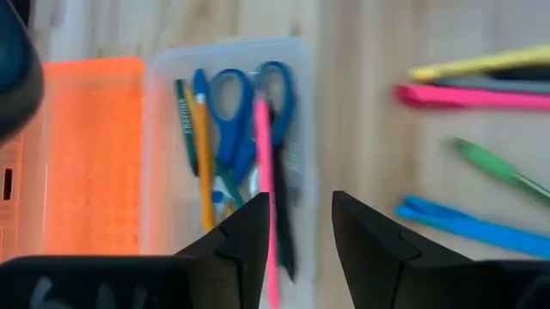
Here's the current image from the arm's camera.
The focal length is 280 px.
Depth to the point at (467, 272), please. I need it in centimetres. 4.1
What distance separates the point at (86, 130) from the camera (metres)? 0.275
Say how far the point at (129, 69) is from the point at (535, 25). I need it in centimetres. 33.7
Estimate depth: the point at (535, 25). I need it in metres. 0.201
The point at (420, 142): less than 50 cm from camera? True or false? True
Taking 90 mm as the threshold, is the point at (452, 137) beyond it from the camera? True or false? True
